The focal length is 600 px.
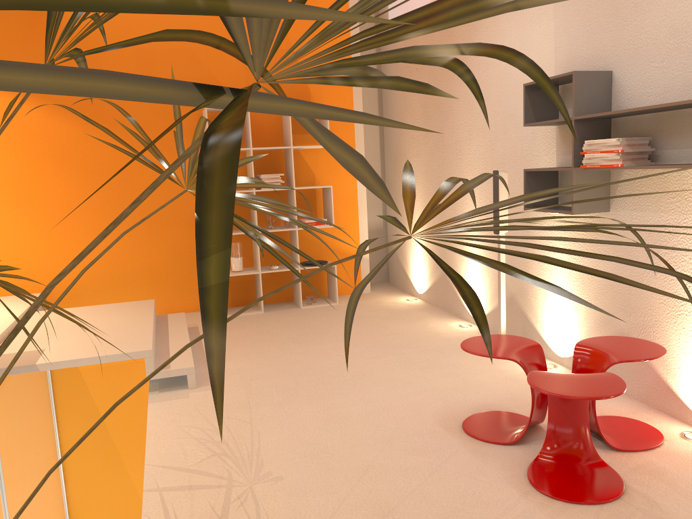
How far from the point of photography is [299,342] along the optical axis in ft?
15.9

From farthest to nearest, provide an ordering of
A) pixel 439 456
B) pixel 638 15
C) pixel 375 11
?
pixel 638 15 > pixel 439 456 > pixel 375 11

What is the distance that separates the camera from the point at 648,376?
10.8 feet

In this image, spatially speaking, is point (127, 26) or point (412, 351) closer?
point (412, 351)

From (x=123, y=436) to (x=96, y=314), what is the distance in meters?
1.83

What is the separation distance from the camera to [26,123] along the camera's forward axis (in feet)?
18.0

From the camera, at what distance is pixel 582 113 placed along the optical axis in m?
3.33

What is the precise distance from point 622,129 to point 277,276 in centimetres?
388

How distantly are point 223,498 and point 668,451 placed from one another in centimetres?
205

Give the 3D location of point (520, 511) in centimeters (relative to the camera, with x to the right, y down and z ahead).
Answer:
(69, 100, 238)

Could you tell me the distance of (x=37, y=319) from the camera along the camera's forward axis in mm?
4819

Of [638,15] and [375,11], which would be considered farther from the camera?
[638,15]

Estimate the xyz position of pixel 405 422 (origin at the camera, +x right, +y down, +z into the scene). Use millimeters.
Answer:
(322, 885, 3262)

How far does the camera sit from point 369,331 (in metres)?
5.10

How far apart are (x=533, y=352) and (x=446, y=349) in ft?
4.98

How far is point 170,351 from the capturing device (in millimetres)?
4285

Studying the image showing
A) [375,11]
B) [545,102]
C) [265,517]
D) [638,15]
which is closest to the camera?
[375,11]

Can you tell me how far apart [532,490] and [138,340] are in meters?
2.70

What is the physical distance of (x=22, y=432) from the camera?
15.4 feet

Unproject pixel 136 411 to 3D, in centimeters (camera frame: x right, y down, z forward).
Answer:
(-214, 154, 610)

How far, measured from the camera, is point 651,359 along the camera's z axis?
2749 mm

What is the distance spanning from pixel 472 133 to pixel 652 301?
2.18m

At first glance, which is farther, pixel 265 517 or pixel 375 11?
pixel 265 517
